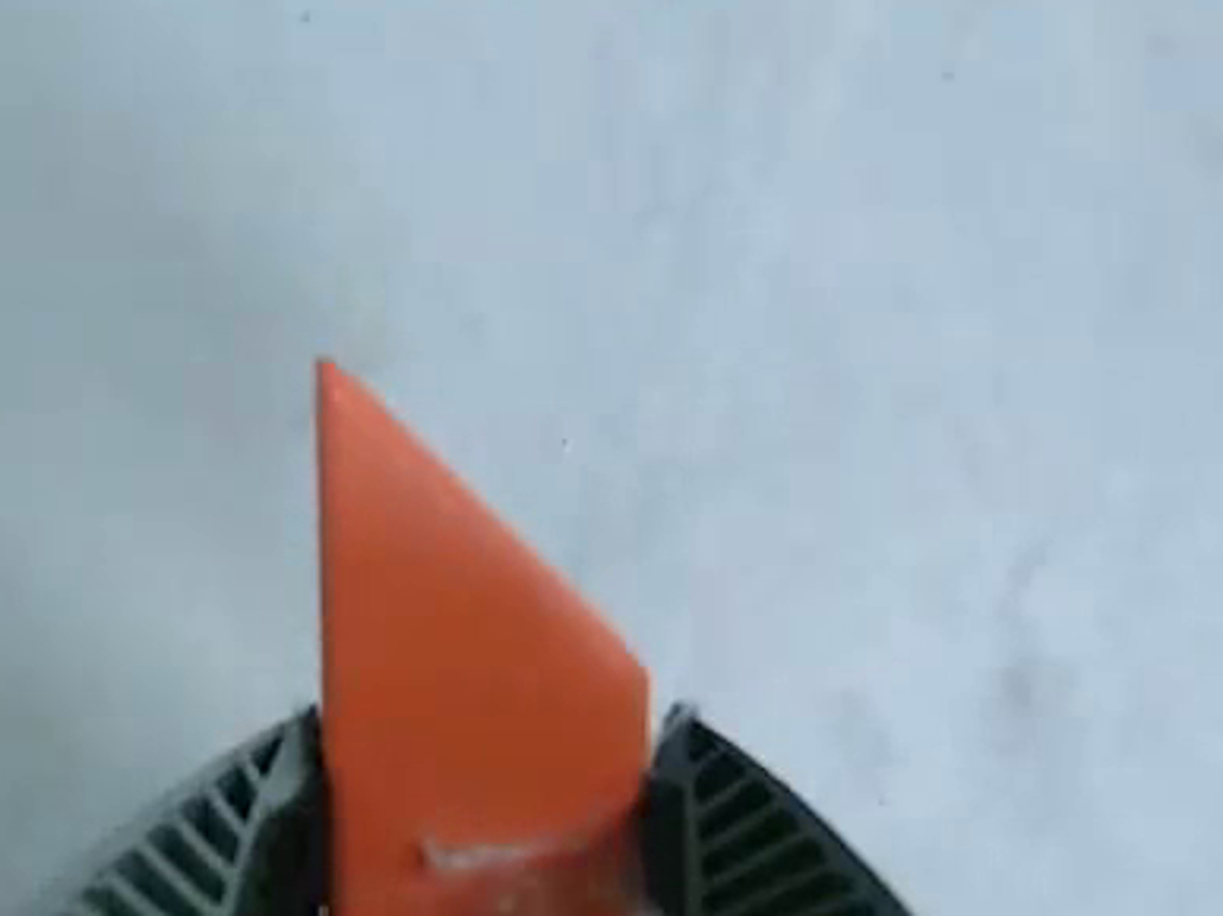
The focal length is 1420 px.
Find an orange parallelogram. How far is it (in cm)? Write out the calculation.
Location: (469, 674)
Edge pixels: (326, 781), (645, 775)
Span in pixels = √((645 − 326)² + (781 − 775)²) = 319 px
True span ≈ 2.7 cm
Distance from the camera = focal length × true span / span in pixels = 1420 × 2.7 / 319 = 12.0 cm
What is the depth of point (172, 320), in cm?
19.8
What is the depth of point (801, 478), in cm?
18.7
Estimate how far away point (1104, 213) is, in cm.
17.9
